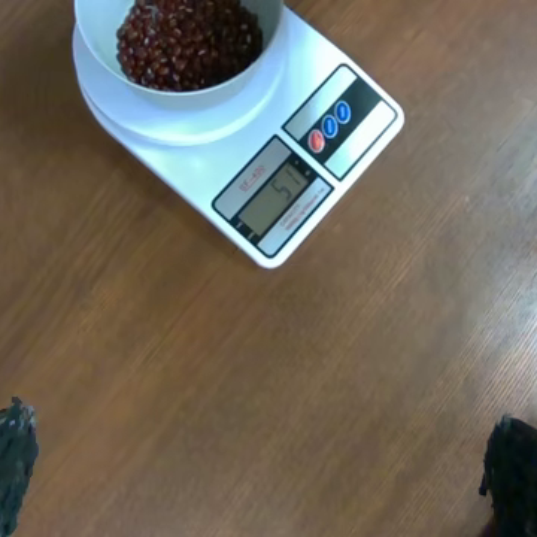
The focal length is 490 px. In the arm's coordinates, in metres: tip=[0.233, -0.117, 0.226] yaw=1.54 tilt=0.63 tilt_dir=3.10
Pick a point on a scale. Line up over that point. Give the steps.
Scale: at (263, 155)
Where the gripper would land: (262, 379)
Gap right in the picture ≈ -0.002 m
Gap up in the picture ≈ 0.151 m
Picture right, in the arm's axes = (cos(yaw), sin(yaw)) = (cos(1.54), sin(1.54)) = (0.031, 1.000)
Picture up, in the arm's axes = (-sin(yaw), cos(yaw)) = (-1.000, 0.031)
Move = gap right * picture right + gap up * picture up = -0.002 * (0.031, 1.000) + 0.151 * (-1.000, 0.031) = (-0.151, 0.003) m
Goal = tip + move = (0.233, -0.117) + (-0.151, 0.003) = (0.082, -0.114) m
Length of the move = sqrt((-0.151)^2 + 0.003^2) = 0.151 m
Lined up before moving (within 0.02 m)? 0.151 >= 0.02, so no
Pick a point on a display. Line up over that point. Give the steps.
Display: at (287, 185)
Where the gripper would land: (262, 379)
Gap right in the picture ≈ 0.015 m
Gap up in the picture ≈ 0.132 m
Picture right, in the arm's axes = (cos(yaw), sin(yaw)) = (cos(1.54), sin(1.54)) = (0.031, 1.000)
Picture up, in the arm's axes = (-sin(yaw), cos(yaw)) = (-1.000, 0.031)
Move = gap right * picture right + gap up * picture up = 0.015 * (0.031, 1.000) + 0.132 * (-1.000, 0.031) = (-0.132, 0.019) m
Goal = tip + move = (0.233, -0.117) + (-0.132, 0.019) = (0.101, -0.098) m
Length of the move = sqrt((-0.132)^2 + 0.019^2) = 0.133 m
Lined up before moving (within 0.02 m)? 0.133 >= 0.02, so no
